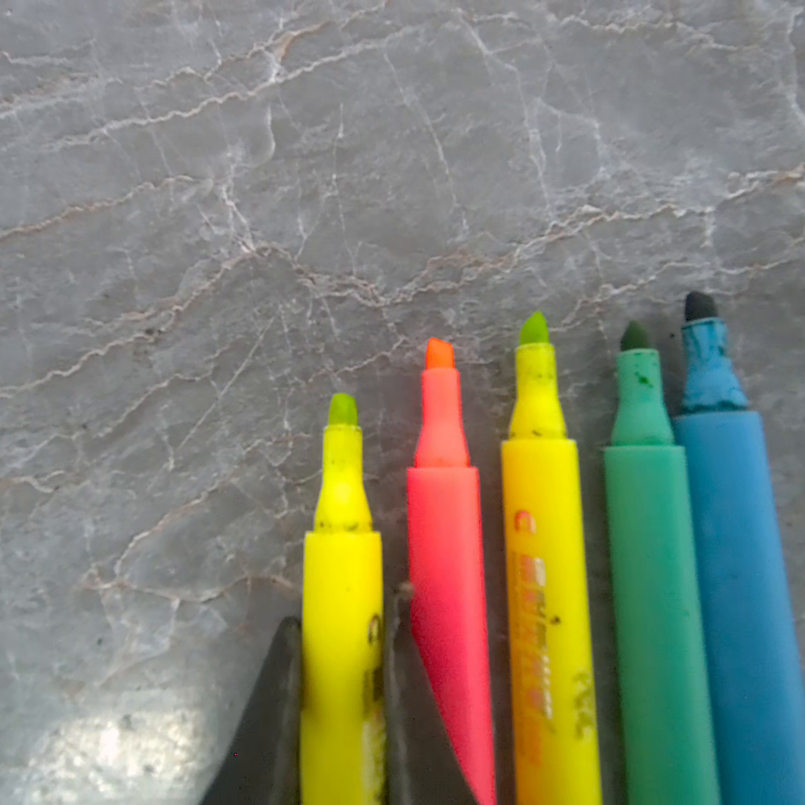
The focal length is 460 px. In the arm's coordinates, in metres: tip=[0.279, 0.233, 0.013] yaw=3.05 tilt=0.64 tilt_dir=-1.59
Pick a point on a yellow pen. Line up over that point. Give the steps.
Yellow pen: pixel (344, 722)
Where the gripper would land: (335, 646)
Offset right in the picture ≈ 0.002 m
Offset up in the picture ≈ -0.008 m
Picture right, in the arm's axes = (cos(yaw), sin(yaw)) = (cos(3.05), sin(3.05)) = (-0.996, 0.091)
Picture up, in the arm's axes = (-sin(yaw), cos(yaw)) = (-0.091, -0.996)
Move = offset right × picture right + offset up × picture up = 0.002 × (-0.996, 0.091) + (-0.008) × (-0.091, -0.996) = (-0.001, 0.008) m
Target = tip + move = (0.279, 0.233) + (-0.001, 0.008) = (0.278, 0.241) m
Length of the move = √((-0.001)² + 0.008²) = 0.008 m
Lined up before moving (within 0.02 m)? 0.008 < 0.02, so yes
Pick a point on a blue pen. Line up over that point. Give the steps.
Blue pen: pixel (755, 672)
Where the gripper would land: (335, 646)
Offset right in the picture ≈ 0.078 m
Offset up in the picture ≈ -0.002 m
Picture right, in the arm's axes = (cos(yaw), sin(yaw)) = (cos(3.05), sin(3.05)) = (-0.996, 0.091)
Picture up, in the arm's axes = (-sin(yaw), cos(yaw)) = (-0.091, -0.996)
Move = offset right × picture right + offset up × picture up = 0.078 × (-0.996, 0.091) + (-0.002) × (-0.091, -0.996) = (-0.078, 0.009) m
Target = tip + move = (0.279, 0.233) + (-0.078, 0.009) = (0.201, 0.242) m
Length of the move = √((-0.078)² + 0.009²) = 0.079 m
Lined up before moving (within 0.02 m)? 0.079 ≥ 0.02, so no
